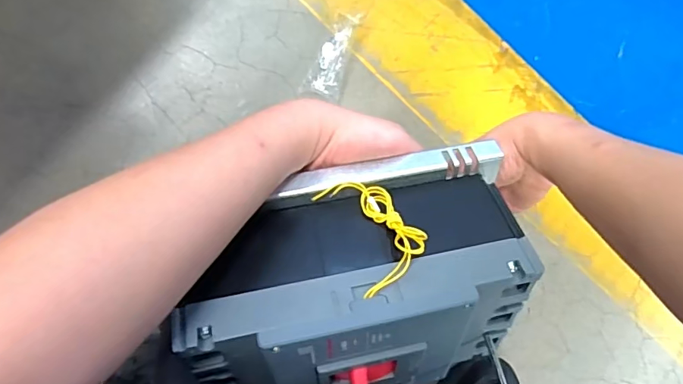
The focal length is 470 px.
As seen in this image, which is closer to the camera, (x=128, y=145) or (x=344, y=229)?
(x=344, y=229)

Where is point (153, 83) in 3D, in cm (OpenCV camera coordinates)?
(-21.6, -12.5, 54.5)

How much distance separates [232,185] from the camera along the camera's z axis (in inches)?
11.61

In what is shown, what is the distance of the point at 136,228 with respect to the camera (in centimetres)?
23.4

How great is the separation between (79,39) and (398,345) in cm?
48.4

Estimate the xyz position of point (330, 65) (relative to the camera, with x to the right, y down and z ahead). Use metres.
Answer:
(-0.013, -0.153, 0.570)

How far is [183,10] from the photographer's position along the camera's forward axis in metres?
0.553

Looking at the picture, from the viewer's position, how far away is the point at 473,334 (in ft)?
1.318

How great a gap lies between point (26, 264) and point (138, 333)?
0.073m

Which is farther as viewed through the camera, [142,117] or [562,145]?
[142,117]

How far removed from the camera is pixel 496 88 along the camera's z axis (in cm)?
59.7

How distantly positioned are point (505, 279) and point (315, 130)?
0.571ft

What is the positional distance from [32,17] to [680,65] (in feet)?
2.685

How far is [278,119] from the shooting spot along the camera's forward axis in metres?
0.338

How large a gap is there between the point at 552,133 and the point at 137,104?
43.8 centimetres

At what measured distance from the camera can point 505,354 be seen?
22.93 inches

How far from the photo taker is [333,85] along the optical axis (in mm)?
567

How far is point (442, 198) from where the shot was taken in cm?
38.6

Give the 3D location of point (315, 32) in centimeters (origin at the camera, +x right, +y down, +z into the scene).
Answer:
(-3.1, -19.3, 57.3)

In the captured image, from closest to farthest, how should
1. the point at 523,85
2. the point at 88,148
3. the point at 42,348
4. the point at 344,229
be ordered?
the point at 42,348
the point at 344,229
the point at 88,148
the point at 523,85

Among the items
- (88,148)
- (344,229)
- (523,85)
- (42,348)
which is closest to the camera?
(42,348)

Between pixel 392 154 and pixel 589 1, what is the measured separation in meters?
0.434

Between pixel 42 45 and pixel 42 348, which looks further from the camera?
pixel 42 45
